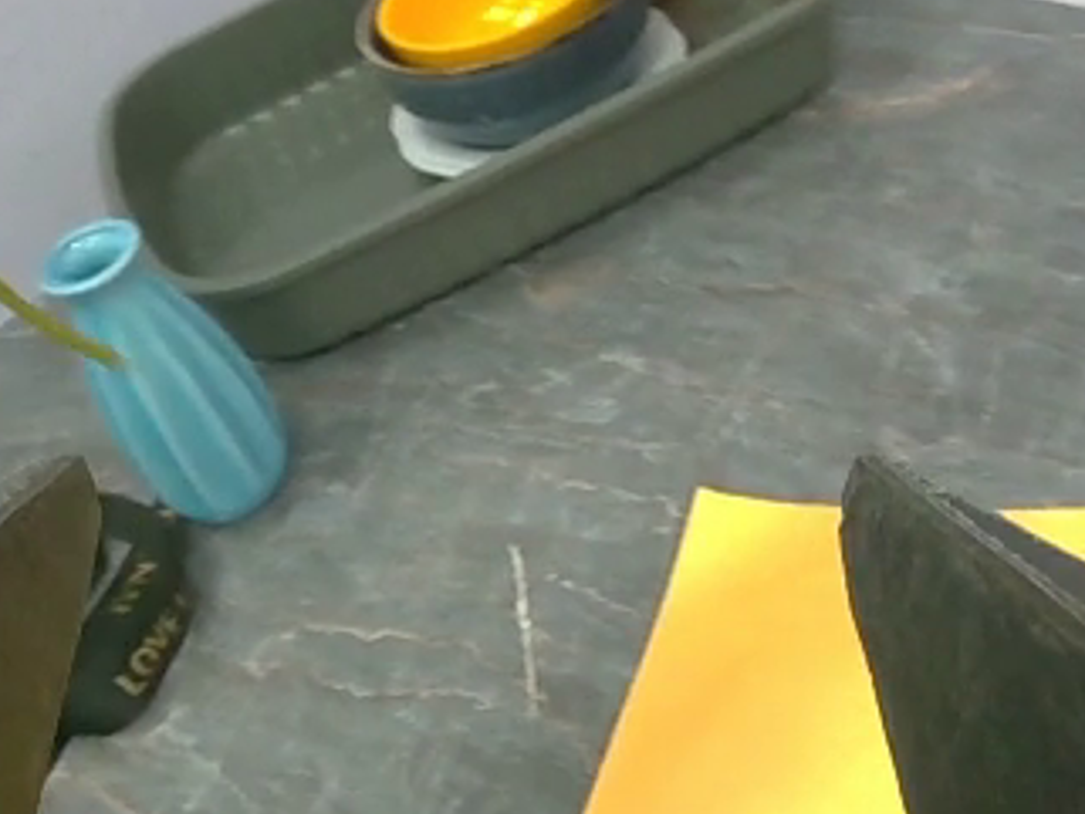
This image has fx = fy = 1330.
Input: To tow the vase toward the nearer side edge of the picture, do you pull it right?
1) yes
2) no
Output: 2
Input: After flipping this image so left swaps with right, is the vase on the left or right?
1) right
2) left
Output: 1
